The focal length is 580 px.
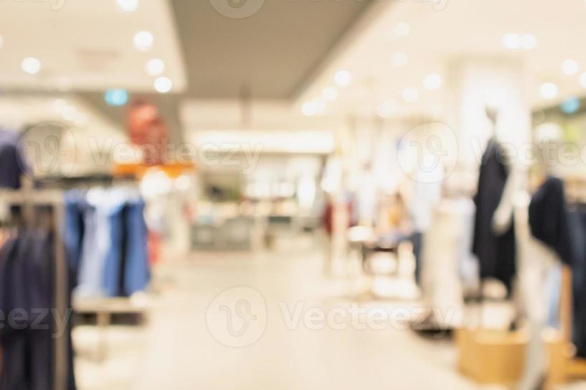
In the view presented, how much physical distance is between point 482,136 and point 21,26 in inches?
248

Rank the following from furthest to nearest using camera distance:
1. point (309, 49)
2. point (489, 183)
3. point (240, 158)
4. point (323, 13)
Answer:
point (240, 158), point (309, 49), point (323, 13), point (489, 183)

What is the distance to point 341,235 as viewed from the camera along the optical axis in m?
10.8

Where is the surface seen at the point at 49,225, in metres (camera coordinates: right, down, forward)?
(-1.11, 0.14, 2.65)

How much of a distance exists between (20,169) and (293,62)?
791cm

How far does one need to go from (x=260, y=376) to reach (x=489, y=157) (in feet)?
8.33

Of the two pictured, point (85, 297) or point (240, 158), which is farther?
point (240, 158)

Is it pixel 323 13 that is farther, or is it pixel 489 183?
pixel 323 13

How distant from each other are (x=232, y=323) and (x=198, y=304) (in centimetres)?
131

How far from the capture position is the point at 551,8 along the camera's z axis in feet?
20.2

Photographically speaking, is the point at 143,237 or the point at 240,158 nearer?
the point at 143,237

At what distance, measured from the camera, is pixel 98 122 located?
17102mm

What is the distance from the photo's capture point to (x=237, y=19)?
761 centimetres

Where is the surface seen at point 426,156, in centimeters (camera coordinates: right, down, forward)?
(205, -59, 895)

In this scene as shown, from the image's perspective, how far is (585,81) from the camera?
9929 millimetres

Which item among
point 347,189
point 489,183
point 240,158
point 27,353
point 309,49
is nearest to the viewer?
point 27,353

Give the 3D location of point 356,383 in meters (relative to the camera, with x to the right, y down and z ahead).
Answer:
(0.50, 1.49, 4.69)

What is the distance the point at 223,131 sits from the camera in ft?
59.4

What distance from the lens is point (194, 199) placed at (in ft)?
62.4

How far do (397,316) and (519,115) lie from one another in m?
3.56

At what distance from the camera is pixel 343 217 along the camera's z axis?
35.0ft

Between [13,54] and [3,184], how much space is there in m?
6.83

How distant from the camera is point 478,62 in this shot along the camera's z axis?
8323 mm
